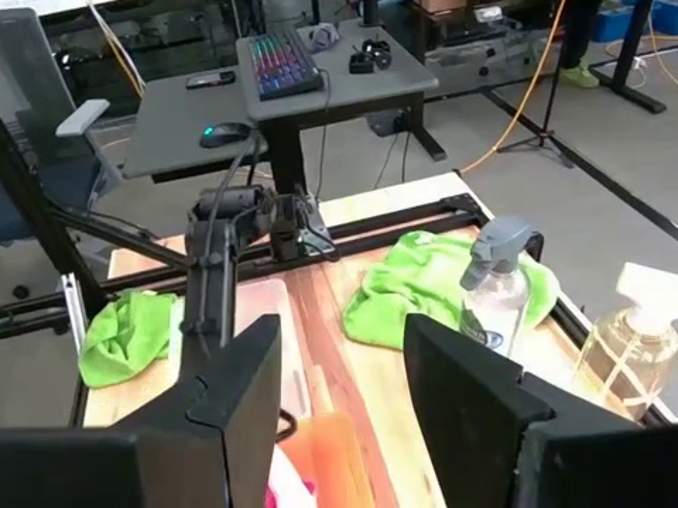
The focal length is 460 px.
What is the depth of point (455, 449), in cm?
7.9
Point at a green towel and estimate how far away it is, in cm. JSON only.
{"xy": [126, 337], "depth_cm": 74.0}
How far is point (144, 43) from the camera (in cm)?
335.0
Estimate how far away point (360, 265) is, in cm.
85.7
